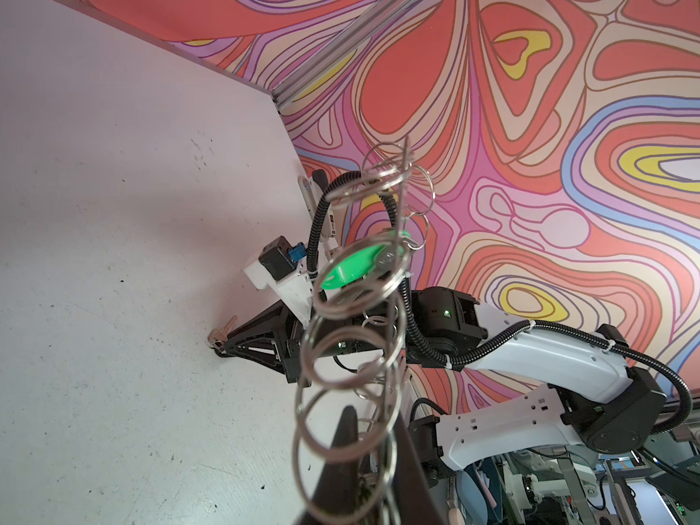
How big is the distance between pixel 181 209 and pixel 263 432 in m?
0.291

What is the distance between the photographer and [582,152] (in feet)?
1.880

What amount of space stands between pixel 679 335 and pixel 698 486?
0.858ft

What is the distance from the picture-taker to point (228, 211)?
0.473 m

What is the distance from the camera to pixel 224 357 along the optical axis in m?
0.376

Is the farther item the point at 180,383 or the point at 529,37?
the point at 529,37

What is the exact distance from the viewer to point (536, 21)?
0.563 metres

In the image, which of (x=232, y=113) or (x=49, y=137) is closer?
(x=49, y=137)

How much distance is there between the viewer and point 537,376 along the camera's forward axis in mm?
337

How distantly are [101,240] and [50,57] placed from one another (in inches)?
7.96

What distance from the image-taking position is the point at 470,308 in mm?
337

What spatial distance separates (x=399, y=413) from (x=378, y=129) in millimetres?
730

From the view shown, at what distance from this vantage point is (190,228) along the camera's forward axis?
0.404 metres

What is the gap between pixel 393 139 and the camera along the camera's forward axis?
2.343 ft

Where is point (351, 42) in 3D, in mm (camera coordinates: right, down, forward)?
(7, -494, 699)

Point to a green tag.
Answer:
(345, 270)

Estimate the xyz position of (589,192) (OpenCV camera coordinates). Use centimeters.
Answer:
(50.4, -13.7, 58.0)

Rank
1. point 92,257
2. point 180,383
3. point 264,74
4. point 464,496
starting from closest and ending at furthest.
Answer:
1. point 92,257
2. point 180,383
3. point 264,74
4. point 464,496
